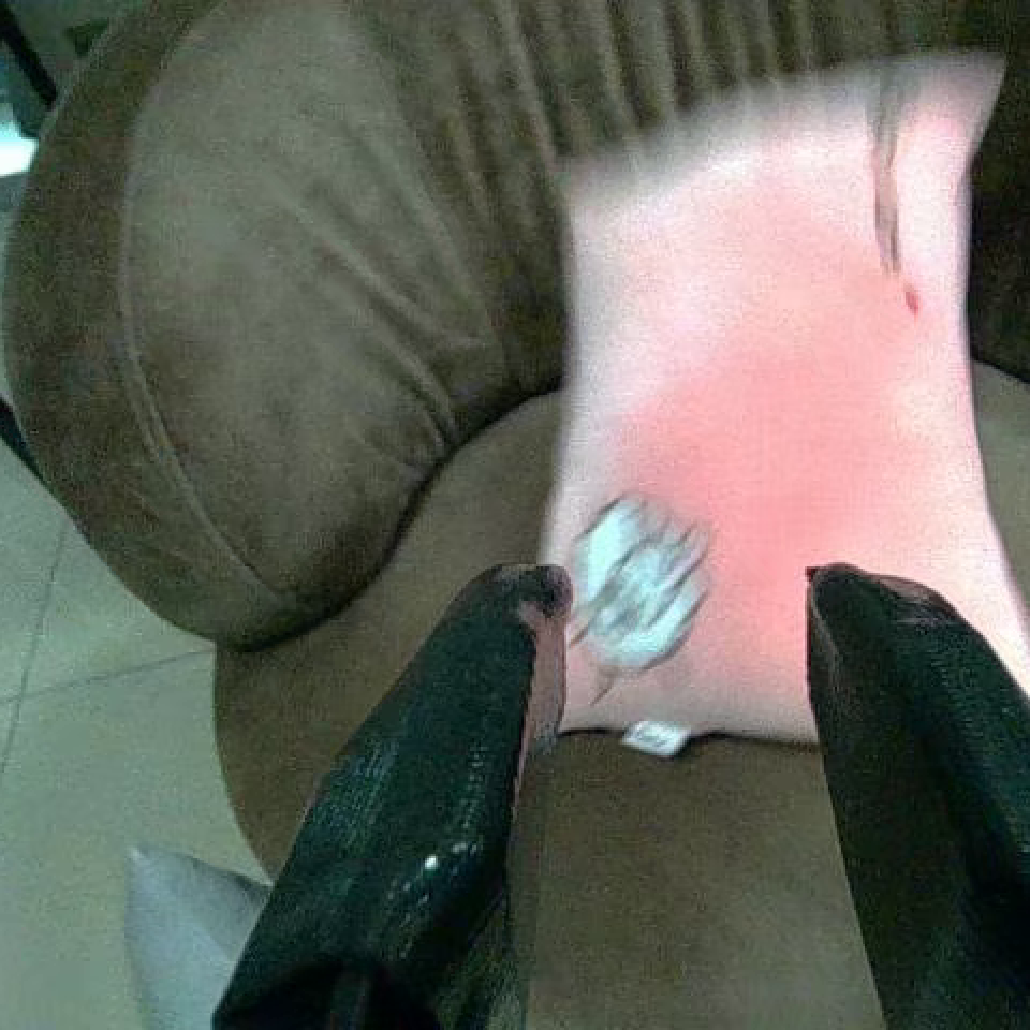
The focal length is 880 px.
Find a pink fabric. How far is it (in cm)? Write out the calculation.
Pixel: (769, 387)
Opposite edges: (561, 450), (970, 403)
Size in pixels = √((970 − 561)² + (450 − 403)²) = 412 px
Actual size ≈ 22.8 cm
Distance from the camera = focal length × actual size ÷ size in pixels = 880 × 22.8 ÷ 412 = 48.7 cm
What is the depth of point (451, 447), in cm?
65.8
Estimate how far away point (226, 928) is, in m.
0.49
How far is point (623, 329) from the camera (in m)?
0.49
